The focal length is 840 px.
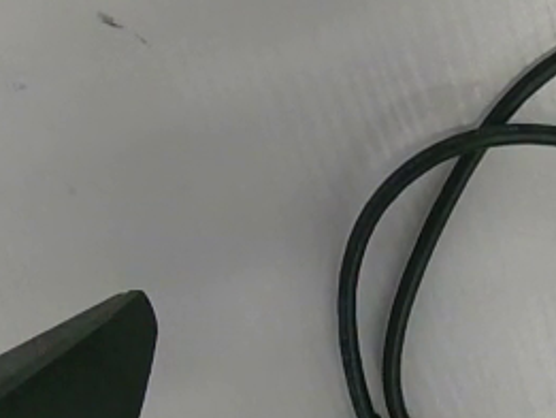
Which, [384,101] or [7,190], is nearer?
[384,101]

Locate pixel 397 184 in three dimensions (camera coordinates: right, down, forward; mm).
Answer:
(33, -7, 229)

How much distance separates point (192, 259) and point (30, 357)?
138mm

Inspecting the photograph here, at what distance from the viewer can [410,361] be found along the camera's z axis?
0.803 feet

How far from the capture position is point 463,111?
22.9cm

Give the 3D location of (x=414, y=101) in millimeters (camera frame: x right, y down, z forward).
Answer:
(38, -30, 232)

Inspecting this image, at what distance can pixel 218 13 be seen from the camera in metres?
0.239

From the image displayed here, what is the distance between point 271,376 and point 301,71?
0.298ft

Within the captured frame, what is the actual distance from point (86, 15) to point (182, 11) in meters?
0.028

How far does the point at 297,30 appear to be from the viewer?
0.771 feet

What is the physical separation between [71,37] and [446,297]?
13.0 centimetres

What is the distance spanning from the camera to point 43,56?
25.1 centimetres

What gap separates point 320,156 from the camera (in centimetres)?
24.0

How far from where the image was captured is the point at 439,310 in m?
0.240

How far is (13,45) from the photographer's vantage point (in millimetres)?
253

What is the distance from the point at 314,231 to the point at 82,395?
12.9 centimetres

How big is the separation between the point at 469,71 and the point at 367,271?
6.4 centimetres

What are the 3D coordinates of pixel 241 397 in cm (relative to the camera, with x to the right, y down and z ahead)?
(-1.0, 5.7, 25.7)

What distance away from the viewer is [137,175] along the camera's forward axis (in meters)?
0.252

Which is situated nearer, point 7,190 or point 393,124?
point 393,124

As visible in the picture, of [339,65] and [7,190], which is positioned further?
[7,190]
